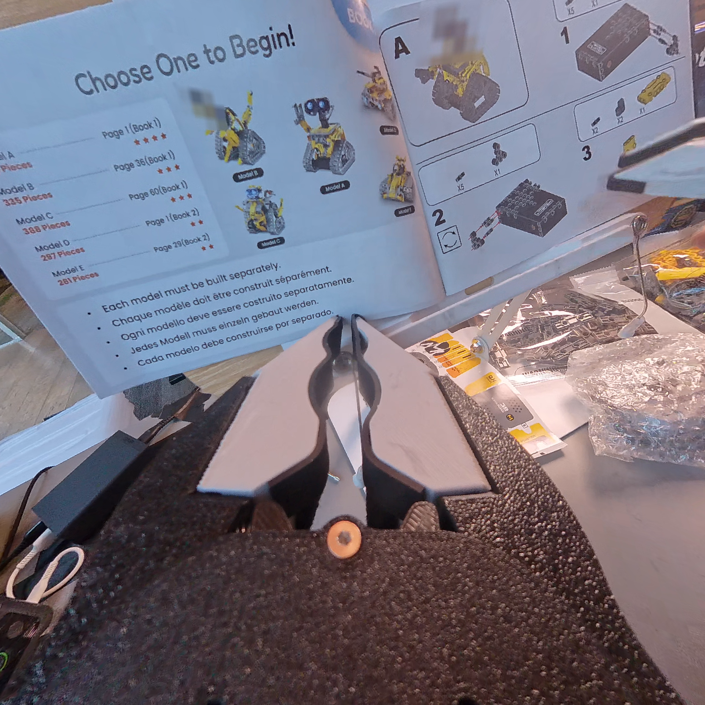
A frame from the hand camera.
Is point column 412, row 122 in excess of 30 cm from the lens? no
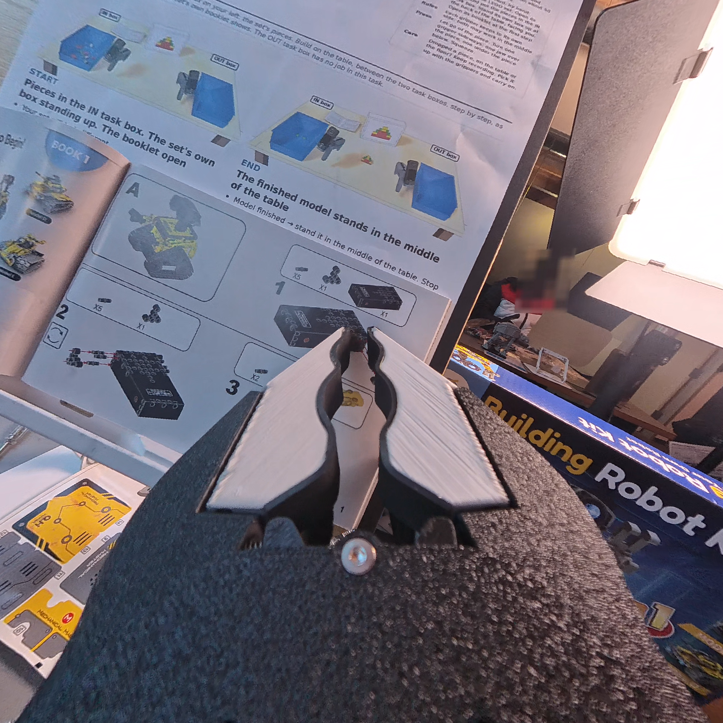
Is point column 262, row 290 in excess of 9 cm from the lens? yes
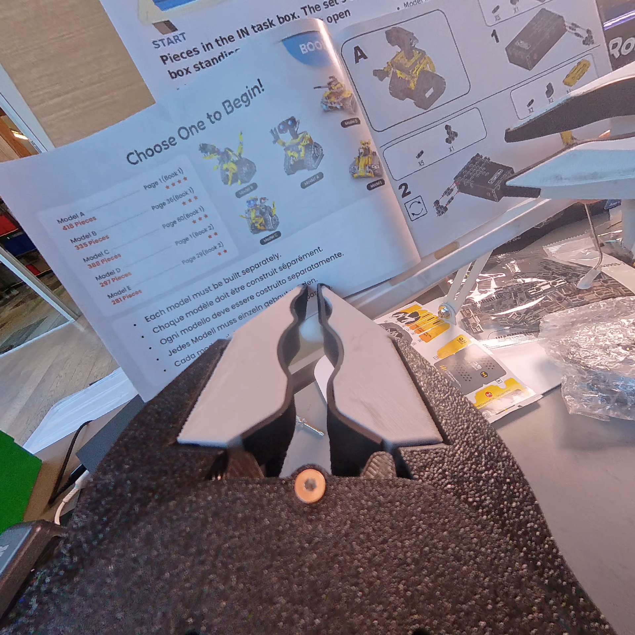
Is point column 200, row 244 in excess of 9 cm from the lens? yes
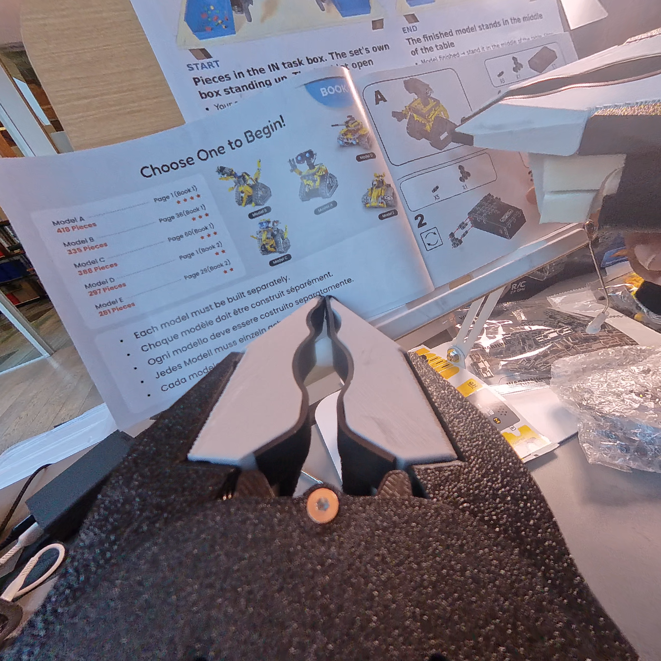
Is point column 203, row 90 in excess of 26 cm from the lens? no
